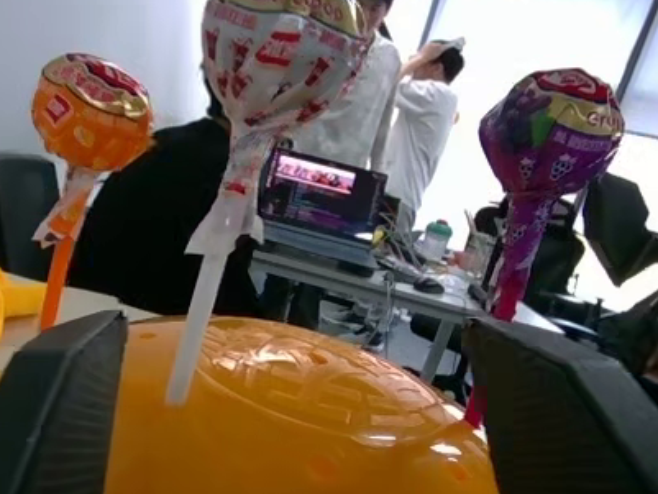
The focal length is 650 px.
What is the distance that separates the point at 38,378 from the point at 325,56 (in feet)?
0.332

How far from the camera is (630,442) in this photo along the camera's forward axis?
0.067 meters

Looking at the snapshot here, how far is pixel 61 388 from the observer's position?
68 millimetres

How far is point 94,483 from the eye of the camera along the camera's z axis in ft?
0.240

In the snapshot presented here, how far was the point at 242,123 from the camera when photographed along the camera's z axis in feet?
0.510

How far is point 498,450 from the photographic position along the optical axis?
0.092m

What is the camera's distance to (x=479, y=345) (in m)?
0.105

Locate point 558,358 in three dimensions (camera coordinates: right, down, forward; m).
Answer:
(0.027, 0.014, 0.080)

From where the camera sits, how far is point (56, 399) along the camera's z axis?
0.066 metres

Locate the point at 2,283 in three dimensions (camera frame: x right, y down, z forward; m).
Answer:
(-0.330, 0.035, 0.622)

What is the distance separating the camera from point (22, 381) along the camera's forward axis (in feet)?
0.224

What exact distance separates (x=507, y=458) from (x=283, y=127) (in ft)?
0.309

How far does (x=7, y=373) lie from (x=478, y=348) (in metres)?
0.071

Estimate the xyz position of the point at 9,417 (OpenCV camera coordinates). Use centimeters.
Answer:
(-3.3, 1.8, 6.2)

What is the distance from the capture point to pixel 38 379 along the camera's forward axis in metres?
0.068
